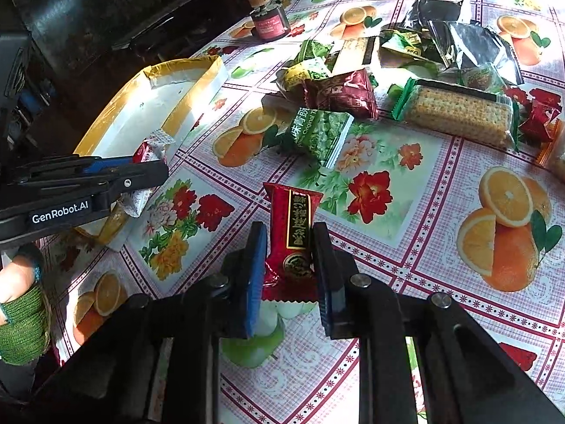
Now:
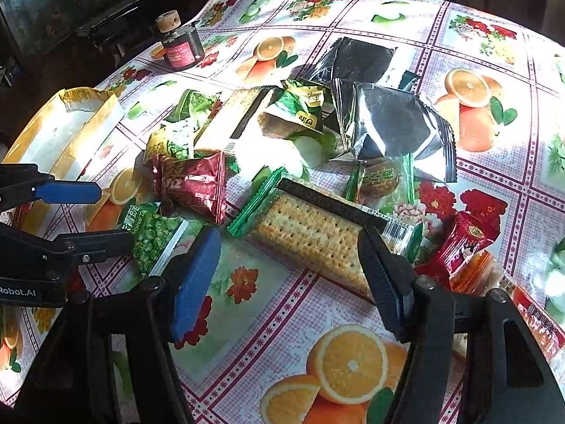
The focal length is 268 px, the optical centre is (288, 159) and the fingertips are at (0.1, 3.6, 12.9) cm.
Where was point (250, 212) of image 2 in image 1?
[403, 102]
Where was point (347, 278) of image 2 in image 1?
[486, 129]
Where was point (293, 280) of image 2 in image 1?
[447, 144]
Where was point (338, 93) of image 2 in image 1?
[433, 31]
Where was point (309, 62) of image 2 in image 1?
[393, 21]
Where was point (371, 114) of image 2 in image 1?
[461, 39]
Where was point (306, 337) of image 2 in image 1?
[471, 180]
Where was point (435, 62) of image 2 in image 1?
[487, 13]
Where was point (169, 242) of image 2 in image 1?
[341, 132]
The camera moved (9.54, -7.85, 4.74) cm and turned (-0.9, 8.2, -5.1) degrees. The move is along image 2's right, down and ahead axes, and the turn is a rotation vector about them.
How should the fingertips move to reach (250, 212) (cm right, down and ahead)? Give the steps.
Match in image 1: (403, 102)
Lens distortion: too large to triangulate
Estimated depth ~ 17.4 cm
Right of the camera = (x - centre x) * depth / focal length = (250 - 288) * 17.4 / 268 = -2.5 cm
Down from the camera = (y - centre y) * depth / focal length = (212 - 159) * 17.4 / 268 = 3.4 cm
Offset = (right, down, depth) - fingertips = (-2.5, 3.4, 17.4) - (0.1, 3.6, 12.9) = (-2.6, -0.2, 4.5) cm
If I closed now, would that point be between the fingertips? no
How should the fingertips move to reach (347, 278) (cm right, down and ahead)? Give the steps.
Match in image 1: (486, 129)
Lens distortion: too large to triangulate
Estimated depth ~ 13.3 cm
Right of the camera ~ 3.2 cm
Down from the camera ~ 6.5 cm
Offset = (right, down, depth) - fingertips = (3.2, 6.5, 13.3) - (0.1, 3.6, 12.9) = (3.1, 2.9, 0.4) cm
If I closed now, would that point be between the fingertips? no
